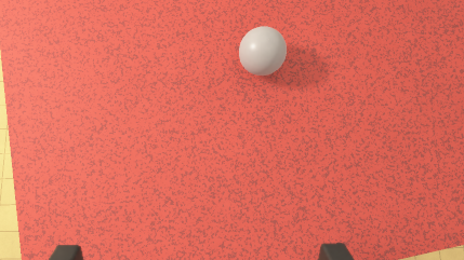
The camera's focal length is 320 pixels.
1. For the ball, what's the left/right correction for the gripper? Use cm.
4.8 centimeters right
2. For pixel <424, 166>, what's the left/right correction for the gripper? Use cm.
19.4 centimeters right
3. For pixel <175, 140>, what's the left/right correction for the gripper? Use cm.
2.2 centimeters left
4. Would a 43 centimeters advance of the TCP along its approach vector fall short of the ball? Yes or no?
no
